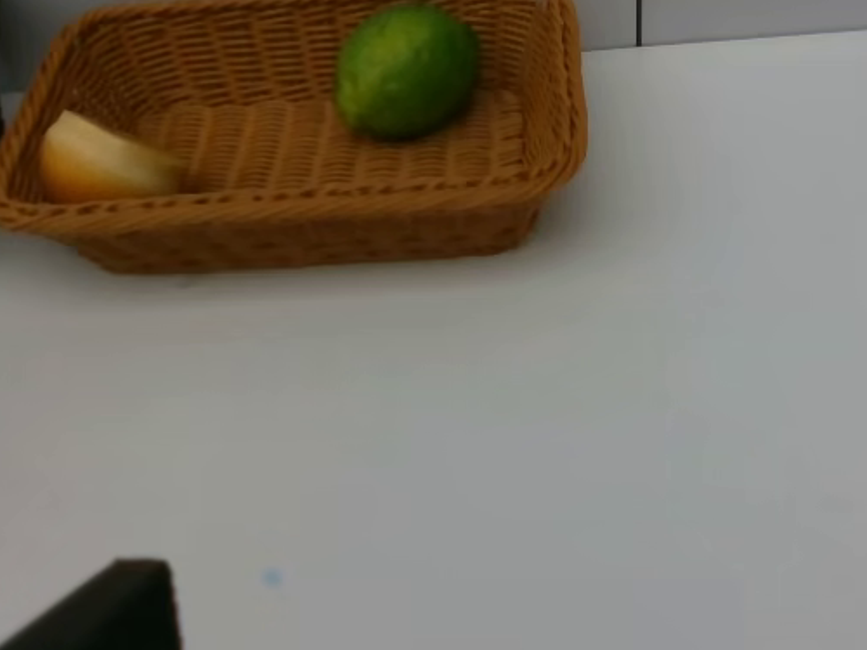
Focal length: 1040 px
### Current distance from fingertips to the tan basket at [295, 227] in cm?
It's 41.5 centimetres.

